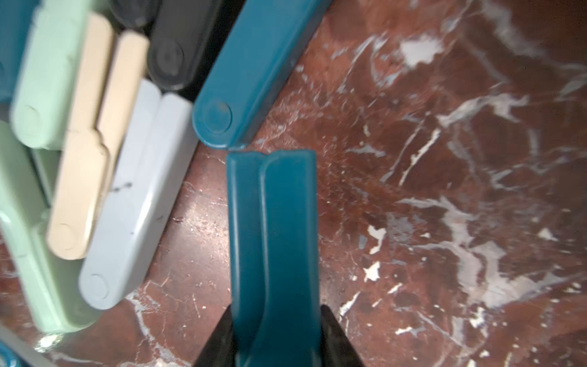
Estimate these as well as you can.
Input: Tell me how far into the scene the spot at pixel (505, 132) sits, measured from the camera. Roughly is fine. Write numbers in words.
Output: thirteen centimetres
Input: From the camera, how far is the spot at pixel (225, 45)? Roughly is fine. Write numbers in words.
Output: eleven centimetres
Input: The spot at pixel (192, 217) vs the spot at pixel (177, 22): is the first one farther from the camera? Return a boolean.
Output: true
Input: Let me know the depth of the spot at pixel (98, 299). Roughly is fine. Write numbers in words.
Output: fourteen centimetres
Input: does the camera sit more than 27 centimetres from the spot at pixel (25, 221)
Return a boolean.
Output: false
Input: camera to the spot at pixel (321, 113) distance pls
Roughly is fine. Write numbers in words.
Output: fourteen centimetres
